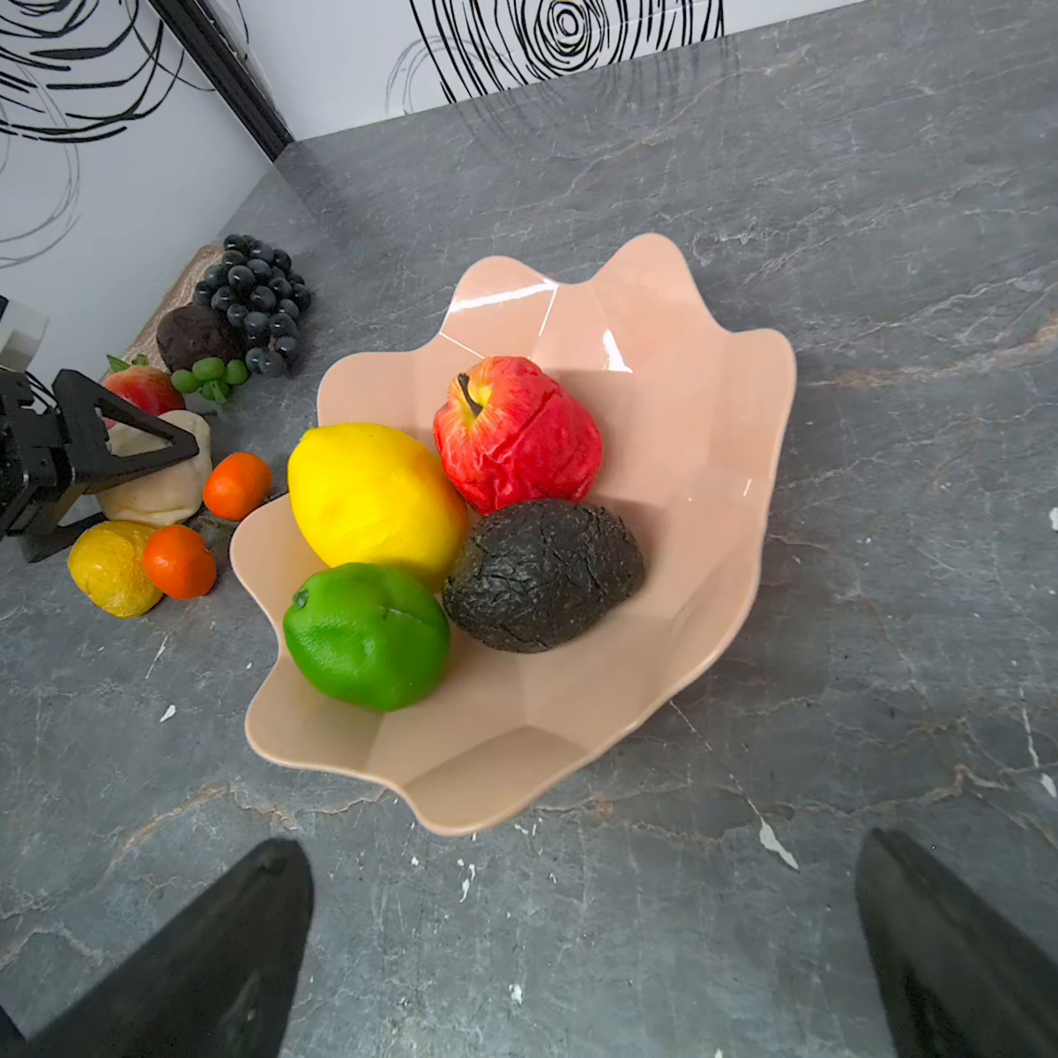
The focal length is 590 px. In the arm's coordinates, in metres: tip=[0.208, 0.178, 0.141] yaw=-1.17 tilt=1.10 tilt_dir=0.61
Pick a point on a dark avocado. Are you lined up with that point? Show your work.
Dark avocado: at (550, 563)
Spot straight below the gripper: (727, 905)
Gap right in the picture ≈ -0.039 m
Gap up in the picture ≈ 0.100 m
Picture right, in the arm's axes = (cos(yaw), sin(yaw)) = (cos(-1.17), sin(-1.17)) = (0.390, -0.921)
Picture up, in the arm's axes = (-sin(yaw), cos(yaw)) = (0.921, 0.390)
Move = gap right × picture right + gap up × picture up = -0.039 × (0.390, -0.921) + 0.100 × (0.921, 0.390) = (0.077, 0.075) m
New position = tip + move = (0.208, 0.178) + (0.077, 0.075) = (0.285, 0.253) m
Distance to move = √(0.077² + 0.075²) = 0.107 m
Lined up (within 0.02 m)? 0.107 ≥ 0.02, so no
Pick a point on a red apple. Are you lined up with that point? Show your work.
Red apple: at (515, 431)
Spot straight below the gripper: (727, 905)
Gap right in the picture ≈ -0.050 m
Gap up in the picture ≈ 0.155 m
Picture right, in the arm's axes = (cos(yaw), sin(yaw)) = (cos(-1.17), sin(-1.17)) = (0.390, -0.921)
Picture up, in the arm's axes = (-sin(yaw), cos(yaw)) = (0.921, 0.390)
Move = gap right × picture right + gap up × picture up = -0.050 × (0.390, -0.921) + 0.155 × (0.921, 0.390) = (0.123, 0.107) m
New position = tip + move = (0.208, 0.178) + (0.123, 0.107) = (0.331, 0.285) m
Distance to move = √(0.123² + 0.107²) = 0.163 m
Lined up (within 0.02 m)? 0.163 ≥ 0.02, so no
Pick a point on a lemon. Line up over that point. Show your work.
Lemon: at (103, 563)
Spot straight below the gripper: (727, 905)
Gap right in the picture ≈ -0.339 m
Gap up in the picture ≈ 0.174 m
Picture right, in the arm's axes = (cos(yaw), sin(yaw)) = (cos(-1.17), sin(-1.17)) = (0.390, -0.921)
Picture up, in the arm's axes = (-sin(yaw), cos(yaw)) = (0.921, 0.390)
Move = gap right × picture right + gap up × picture up = -0.339 × (0.390, -0.921) + 0.174 × (0.921, 0.390) = (0.028, 0.380) m
New position = tip + move = (0.208, 0.178) + (0.028, 0.380) = (0.236, 0.558) m
Distance to move = √(0.028² + 0.380²) = 0.381 m
Already lined up (within 0.02 m)? 0.381 ≥ 0.02, so no
